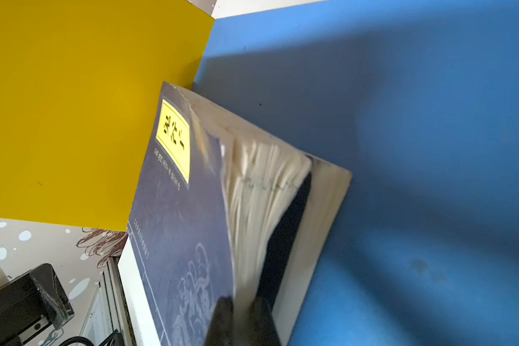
(1) Would the blue board at (470,90) be on the left or right hand side of a person facing the camera head-on?
Solution: left
(2) The blue board at (470,90) would fall on which page of a book spread, left or right, if the image is printed mirrored?
Solution: left
